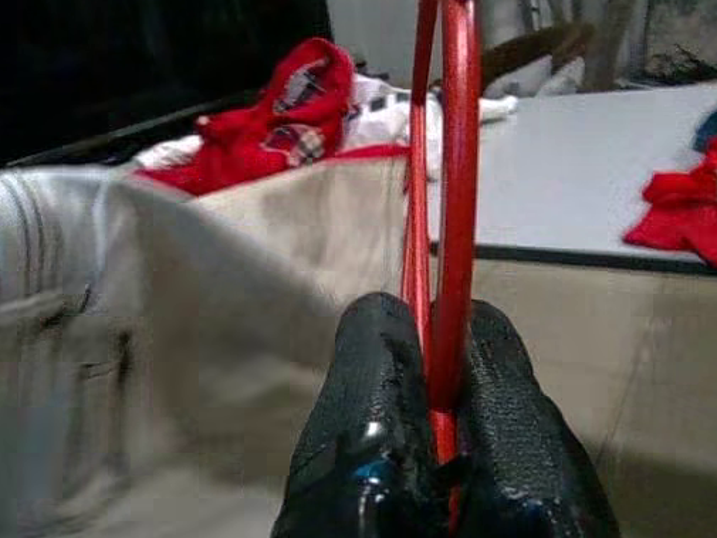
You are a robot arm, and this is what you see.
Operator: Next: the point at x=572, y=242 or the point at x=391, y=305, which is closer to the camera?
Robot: point at x=391, y=305
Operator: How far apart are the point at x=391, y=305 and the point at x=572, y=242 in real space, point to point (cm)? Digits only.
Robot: 42
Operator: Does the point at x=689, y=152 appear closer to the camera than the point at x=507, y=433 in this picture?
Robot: no
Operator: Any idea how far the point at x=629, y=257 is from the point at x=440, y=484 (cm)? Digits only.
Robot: 41
